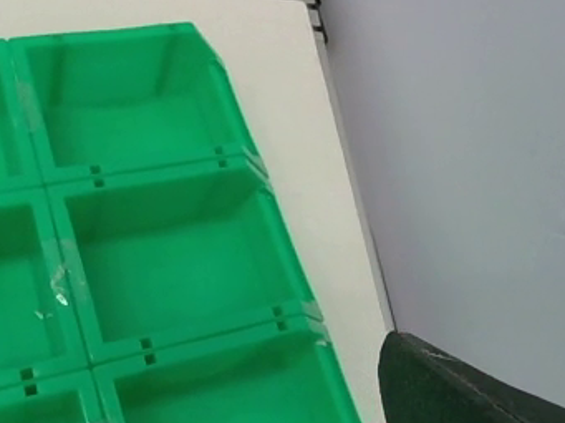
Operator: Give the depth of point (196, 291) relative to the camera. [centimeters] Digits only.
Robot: 48.6
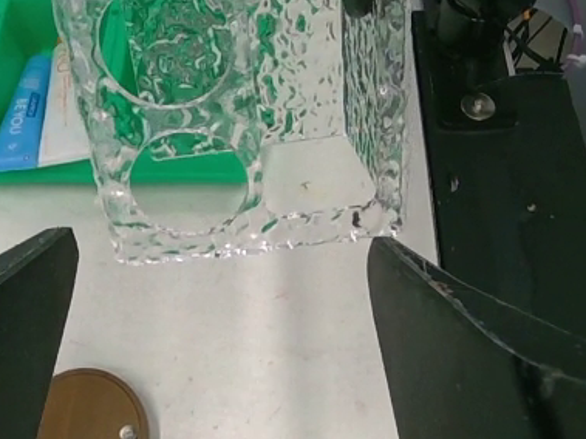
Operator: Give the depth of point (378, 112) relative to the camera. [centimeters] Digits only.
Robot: 18.9
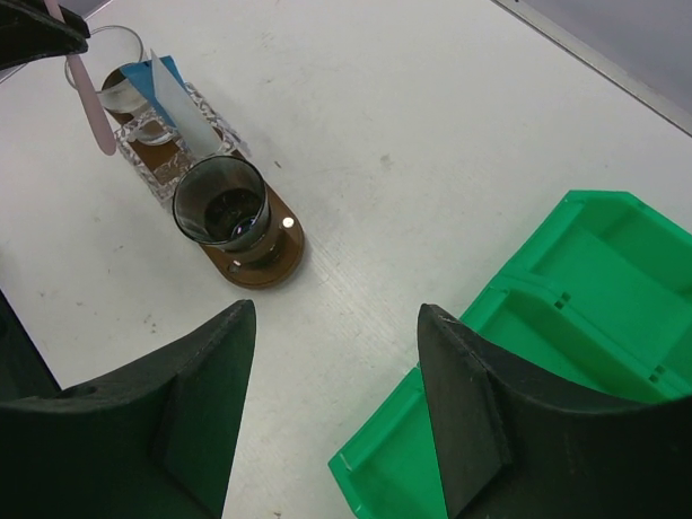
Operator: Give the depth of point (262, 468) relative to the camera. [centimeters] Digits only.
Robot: 43.4
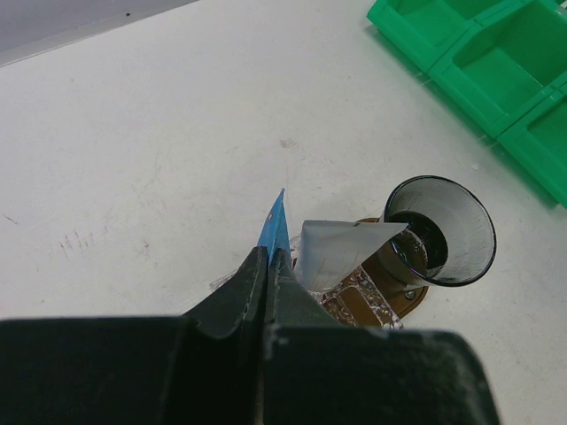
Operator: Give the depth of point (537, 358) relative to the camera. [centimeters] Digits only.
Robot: 35.3
